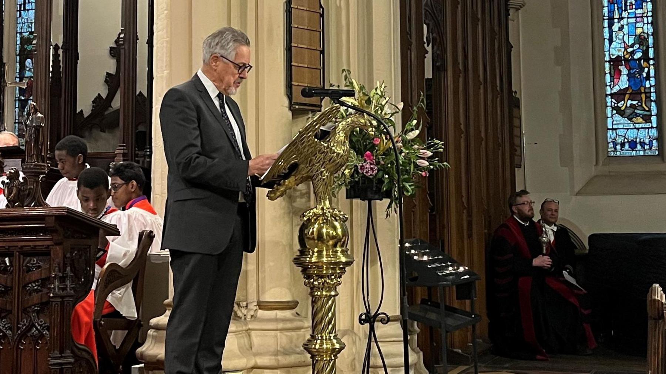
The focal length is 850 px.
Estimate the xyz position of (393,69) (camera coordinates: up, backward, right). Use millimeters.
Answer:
(784, -5660, 401)

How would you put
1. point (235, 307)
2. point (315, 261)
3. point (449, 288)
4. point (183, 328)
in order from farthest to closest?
point (449, 288)
point (235, 307)
point (315, 261)
point (183, 328)

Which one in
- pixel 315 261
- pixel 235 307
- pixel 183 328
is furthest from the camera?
pixel 235 307

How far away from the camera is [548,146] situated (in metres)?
12.0

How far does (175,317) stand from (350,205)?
2126mm

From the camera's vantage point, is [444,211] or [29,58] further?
[29,58]

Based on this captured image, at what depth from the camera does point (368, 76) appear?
18.2 ft

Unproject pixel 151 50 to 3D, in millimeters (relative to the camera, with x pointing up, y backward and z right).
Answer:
(1493, -9234, -1981)

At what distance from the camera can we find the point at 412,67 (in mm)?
6867

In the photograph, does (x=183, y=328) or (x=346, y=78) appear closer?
(x=183, y=328)

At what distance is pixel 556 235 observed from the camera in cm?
938

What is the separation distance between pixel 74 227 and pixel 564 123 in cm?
903

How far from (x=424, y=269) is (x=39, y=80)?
5567mm

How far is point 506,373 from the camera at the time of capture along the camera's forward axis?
6938 mm

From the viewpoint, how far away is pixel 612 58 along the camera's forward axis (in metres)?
12.1

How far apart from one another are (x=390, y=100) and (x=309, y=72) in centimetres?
72

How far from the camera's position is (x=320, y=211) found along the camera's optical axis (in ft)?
13.4

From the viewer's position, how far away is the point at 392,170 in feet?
15.4

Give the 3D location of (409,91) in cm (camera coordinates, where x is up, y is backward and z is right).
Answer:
(76, -676, 61)

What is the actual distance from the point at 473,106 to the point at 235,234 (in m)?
5.65

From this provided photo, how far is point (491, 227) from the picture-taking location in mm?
9414

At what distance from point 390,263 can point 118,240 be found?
5.89 feet

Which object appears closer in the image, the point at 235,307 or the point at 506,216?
the point at 235,307
